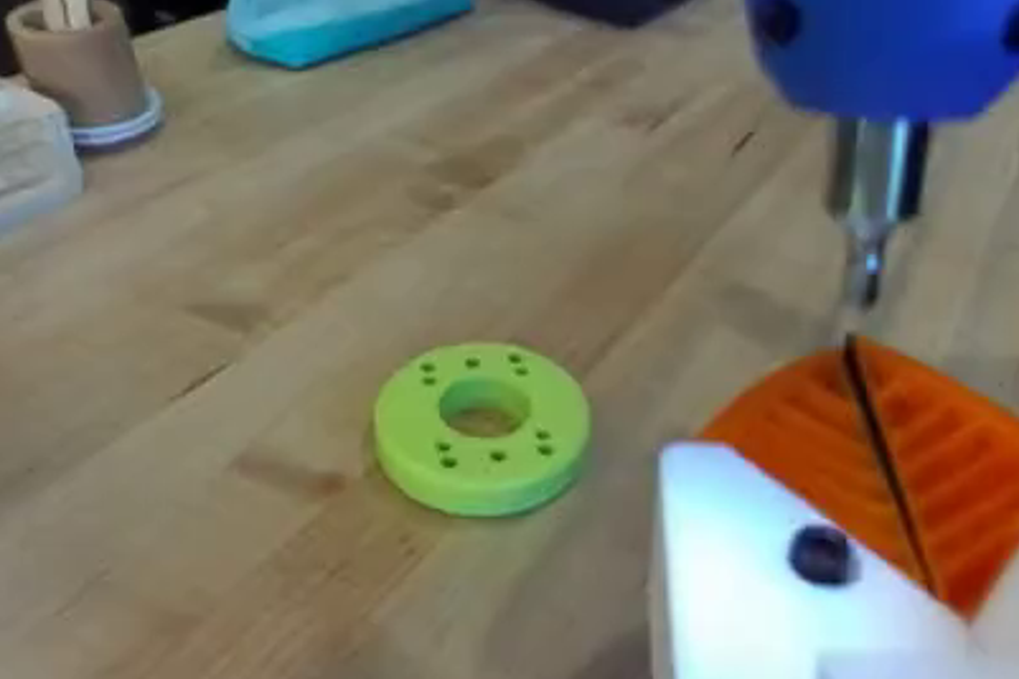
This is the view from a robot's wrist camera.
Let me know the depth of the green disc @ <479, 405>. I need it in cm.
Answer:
40.5 cm
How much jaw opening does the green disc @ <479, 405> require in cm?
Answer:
8.6 cm
